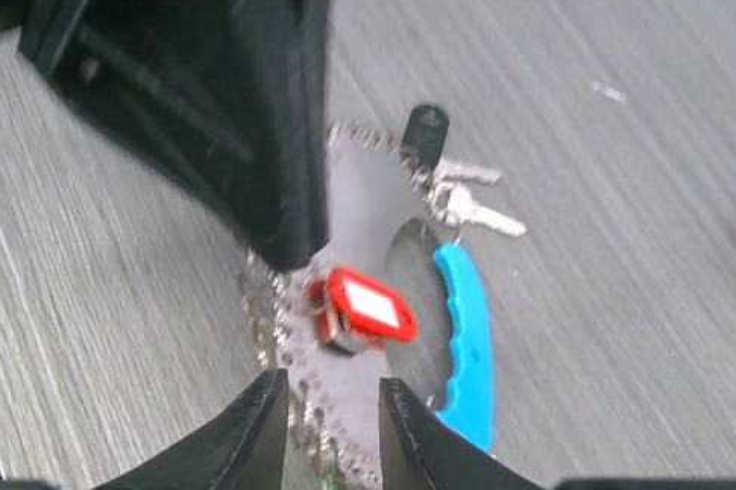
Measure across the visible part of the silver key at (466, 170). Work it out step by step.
Actual span ~ 3.6 cm
Edge pixels: (434, 170), (500, 172)
Span in pixels = sqrt((500 - 434)**2 + (172 - 170)**2) = 66 px
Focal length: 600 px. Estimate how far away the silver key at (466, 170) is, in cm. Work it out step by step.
Distance from the camera = focal length * actual span / span in pixels = 600 * 3.6 / 66 = 32.7 cm
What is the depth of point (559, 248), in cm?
31.1
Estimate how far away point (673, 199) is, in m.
0.33
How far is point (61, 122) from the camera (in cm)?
29.0
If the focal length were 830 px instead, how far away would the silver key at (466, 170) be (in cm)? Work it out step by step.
Distance from the camera = focal length * actual span / span in pixels = 830 * 3.6 / 66 = 45.3 cm
